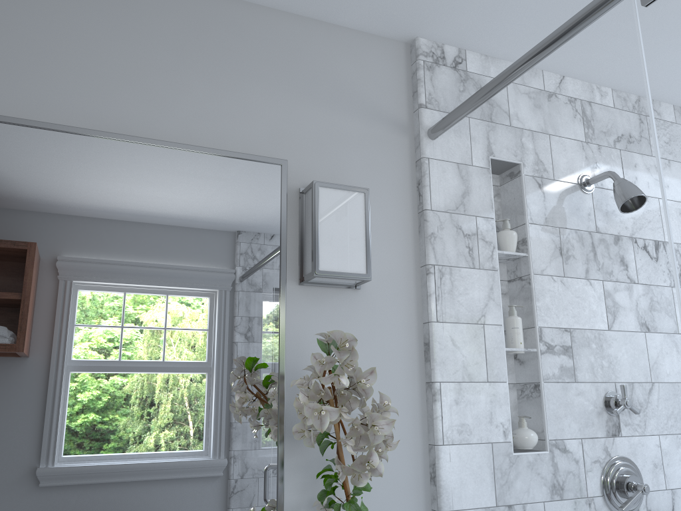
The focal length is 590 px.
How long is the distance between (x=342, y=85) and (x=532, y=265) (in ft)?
11.6

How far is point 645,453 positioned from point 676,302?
1198mm

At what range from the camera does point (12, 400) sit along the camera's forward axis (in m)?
1.20

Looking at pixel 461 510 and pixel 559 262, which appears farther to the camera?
pixel 559 262

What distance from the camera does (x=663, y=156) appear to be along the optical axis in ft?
16.1

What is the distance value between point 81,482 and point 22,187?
641 millimetres

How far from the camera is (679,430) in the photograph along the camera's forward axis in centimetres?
381

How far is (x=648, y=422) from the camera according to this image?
389cm

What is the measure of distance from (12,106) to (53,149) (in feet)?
0.46

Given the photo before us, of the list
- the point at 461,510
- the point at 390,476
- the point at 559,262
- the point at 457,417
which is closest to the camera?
the point at 390,476

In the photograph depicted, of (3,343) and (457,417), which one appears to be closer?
(3,343)

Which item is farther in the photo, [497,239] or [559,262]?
[497,239]

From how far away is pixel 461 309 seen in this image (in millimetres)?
4951

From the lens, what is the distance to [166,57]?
1528mm

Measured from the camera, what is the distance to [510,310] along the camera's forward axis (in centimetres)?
477

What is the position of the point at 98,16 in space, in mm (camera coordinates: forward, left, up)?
(1478, 608, 599)

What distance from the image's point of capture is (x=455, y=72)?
73.3 inches

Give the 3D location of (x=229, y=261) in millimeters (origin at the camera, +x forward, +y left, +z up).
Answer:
(1443, 273, -14)

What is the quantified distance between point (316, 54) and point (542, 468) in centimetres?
328

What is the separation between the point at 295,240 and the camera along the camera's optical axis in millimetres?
1556

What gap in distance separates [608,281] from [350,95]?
3549 mm

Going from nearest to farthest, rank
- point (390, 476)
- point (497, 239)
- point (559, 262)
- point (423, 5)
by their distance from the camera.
point (390, 476) → point (423, 5) → point (559, 262) → point (497, 239)

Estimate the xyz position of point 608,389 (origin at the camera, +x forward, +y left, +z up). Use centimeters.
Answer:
(410, -186, -93)
